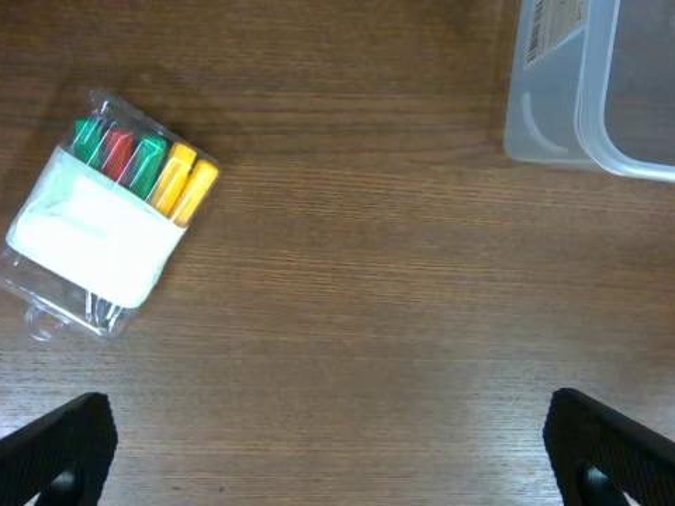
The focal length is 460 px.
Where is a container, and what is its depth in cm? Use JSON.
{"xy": [99, 226], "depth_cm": 21.6}
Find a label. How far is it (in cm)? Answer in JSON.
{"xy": [549, 21], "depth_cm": 20.8}
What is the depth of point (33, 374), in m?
0.254
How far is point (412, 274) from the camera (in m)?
0.253
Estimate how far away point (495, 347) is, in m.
0.260
